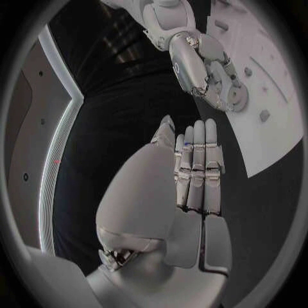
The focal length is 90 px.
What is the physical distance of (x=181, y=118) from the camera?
33.97 inches

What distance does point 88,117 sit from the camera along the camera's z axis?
105.3cm

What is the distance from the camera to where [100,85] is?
120.7cm

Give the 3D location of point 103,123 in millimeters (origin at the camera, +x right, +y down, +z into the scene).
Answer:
(-650, -303, 959)

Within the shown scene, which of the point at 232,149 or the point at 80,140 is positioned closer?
the point at 232,149

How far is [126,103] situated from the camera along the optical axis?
3.403ft

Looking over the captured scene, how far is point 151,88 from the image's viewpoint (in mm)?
1088

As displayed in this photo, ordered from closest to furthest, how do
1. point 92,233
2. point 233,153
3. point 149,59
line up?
point 233,153 < point 92,233 < point 149,59

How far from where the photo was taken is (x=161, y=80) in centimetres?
115.5

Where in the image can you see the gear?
[239, 96]

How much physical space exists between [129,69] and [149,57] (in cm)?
37.0

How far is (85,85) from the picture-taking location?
112.4 centimetres

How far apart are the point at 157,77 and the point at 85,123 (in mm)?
1230

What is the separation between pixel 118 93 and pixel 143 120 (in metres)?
0.676

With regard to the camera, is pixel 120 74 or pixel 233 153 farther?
pixel 120 74

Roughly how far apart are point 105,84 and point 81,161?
3.710 ft

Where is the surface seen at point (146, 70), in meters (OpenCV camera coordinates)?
(-0.152, -1.105, 1.213)

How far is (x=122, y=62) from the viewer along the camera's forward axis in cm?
107.6
